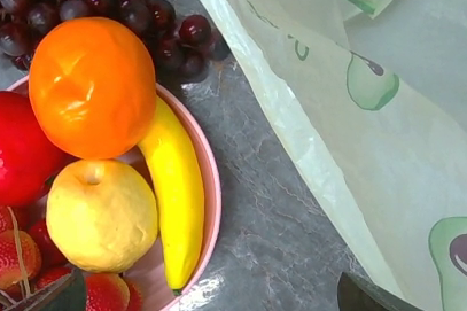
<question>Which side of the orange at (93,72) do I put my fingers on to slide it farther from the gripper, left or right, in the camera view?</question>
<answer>Right</answer>
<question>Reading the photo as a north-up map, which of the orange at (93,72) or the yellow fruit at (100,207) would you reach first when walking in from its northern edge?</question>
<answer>The orange</answer>
